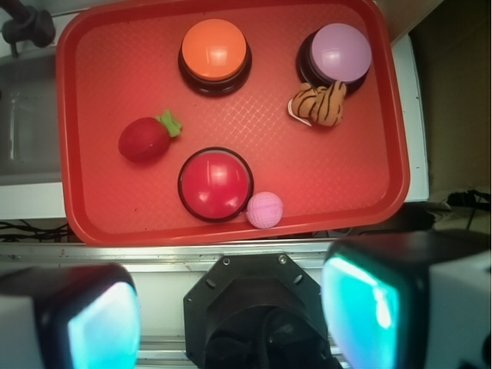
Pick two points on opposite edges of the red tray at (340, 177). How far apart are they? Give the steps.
Physical size ≈ 40.9 cm
Opposite edges: (59, 129), (400, 108)
Size in the image = √((400 − 59)² + (129 − 108)²) = 342 px
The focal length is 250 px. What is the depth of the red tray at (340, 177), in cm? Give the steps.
Depth = focal length × physical size ÷ size in the image = 250 × 40.9 ÷ 342 = 29.9 cm
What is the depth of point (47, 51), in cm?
32.2
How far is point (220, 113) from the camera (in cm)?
29.9
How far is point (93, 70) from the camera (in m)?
0.30
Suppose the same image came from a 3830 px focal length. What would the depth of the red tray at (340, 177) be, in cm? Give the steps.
Depth = focal length × physical size ÷ size in the image = 3830 × 40.9 ÷ 342 = 458.0 cm
